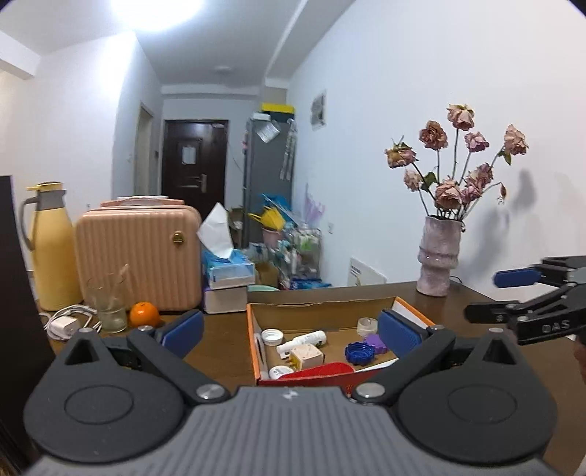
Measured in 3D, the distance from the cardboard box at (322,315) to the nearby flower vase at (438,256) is 41.9 cm.
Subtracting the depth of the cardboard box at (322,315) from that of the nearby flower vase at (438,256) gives 17.4 cm.
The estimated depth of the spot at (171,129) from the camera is 415.5 cm.
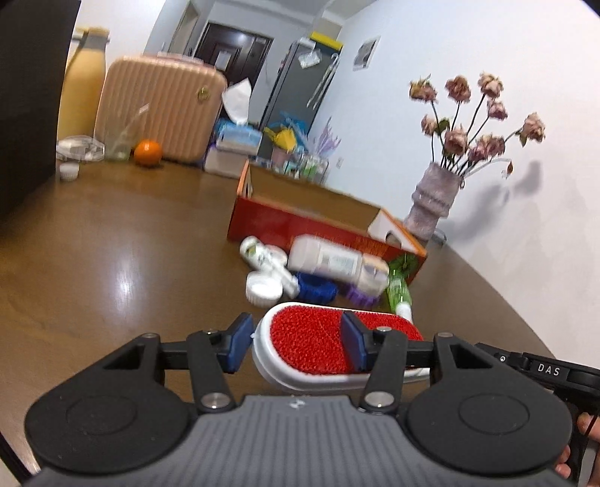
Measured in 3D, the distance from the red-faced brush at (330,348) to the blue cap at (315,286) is 19.6 cm.
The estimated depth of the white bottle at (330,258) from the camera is 34.5 cm.
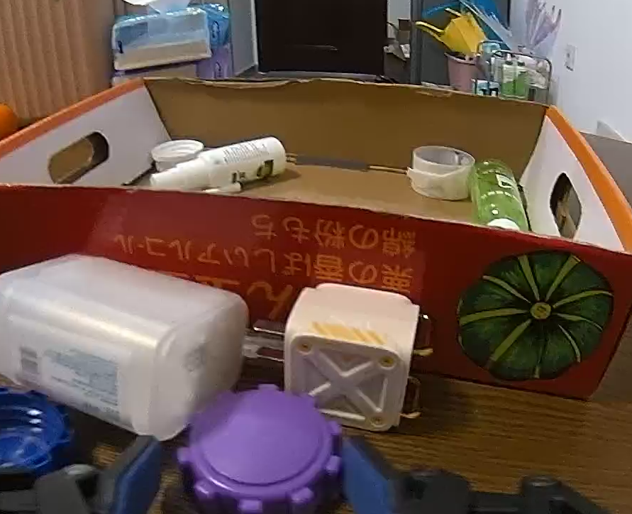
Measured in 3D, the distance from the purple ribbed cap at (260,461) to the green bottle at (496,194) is 21.8 cm.
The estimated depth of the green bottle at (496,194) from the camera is 29.2 cm.
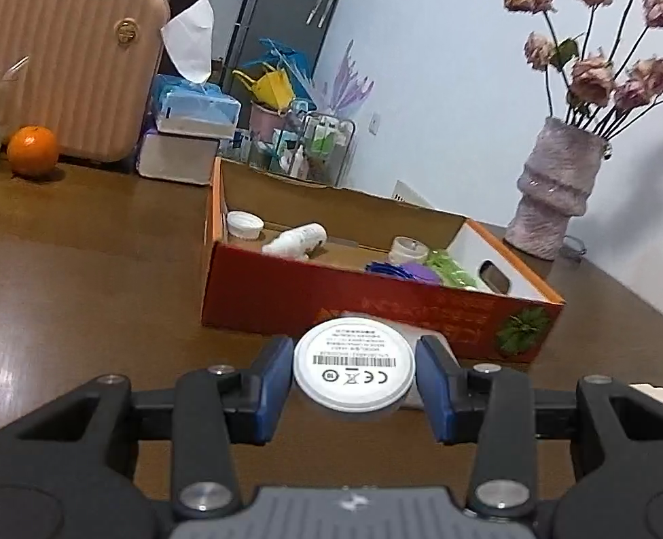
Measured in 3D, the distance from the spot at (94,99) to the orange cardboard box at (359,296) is 41.4 cm.
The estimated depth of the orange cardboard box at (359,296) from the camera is 38.8 cm.
